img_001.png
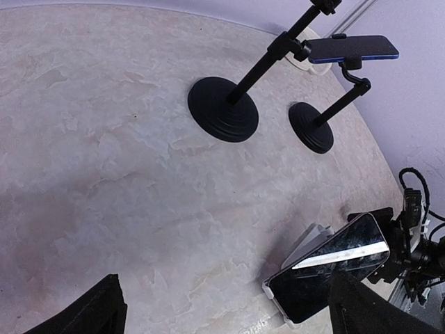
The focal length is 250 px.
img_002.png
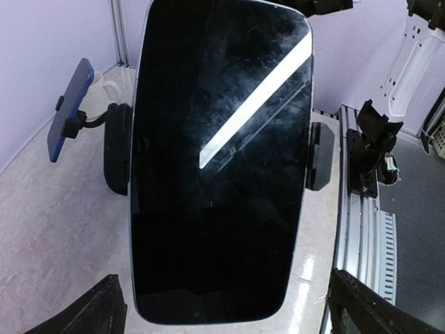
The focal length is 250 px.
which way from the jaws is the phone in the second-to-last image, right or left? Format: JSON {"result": "right"}
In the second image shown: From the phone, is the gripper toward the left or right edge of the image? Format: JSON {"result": "right"}
